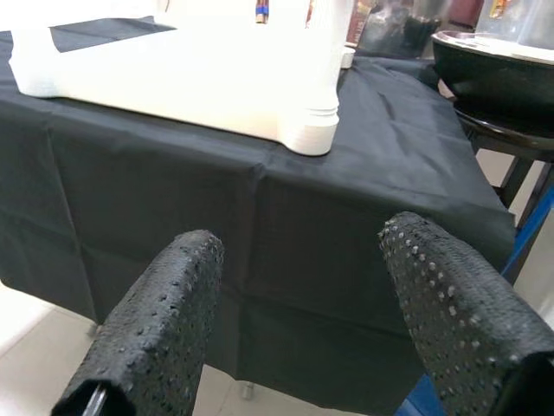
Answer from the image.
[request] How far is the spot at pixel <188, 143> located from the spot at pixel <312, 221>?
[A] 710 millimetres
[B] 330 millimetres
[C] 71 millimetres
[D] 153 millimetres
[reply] [D] 153 millimetres
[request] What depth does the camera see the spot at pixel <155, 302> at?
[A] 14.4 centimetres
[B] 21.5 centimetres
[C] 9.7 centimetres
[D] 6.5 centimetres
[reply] [D] 6.5 centimetres
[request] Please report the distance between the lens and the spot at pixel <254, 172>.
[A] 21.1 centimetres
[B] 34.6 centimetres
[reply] [B] 34.6 centimetres
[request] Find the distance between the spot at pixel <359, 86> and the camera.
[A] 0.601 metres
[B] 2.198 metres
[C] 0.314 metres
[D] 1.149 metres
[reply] [A] 0.601 metres
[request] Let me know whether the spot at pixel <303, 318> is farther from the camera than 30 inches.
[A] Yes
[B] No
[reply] [B] No
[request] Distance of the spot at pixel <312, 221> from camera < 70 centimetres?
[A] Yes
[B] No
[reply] [A] Yes
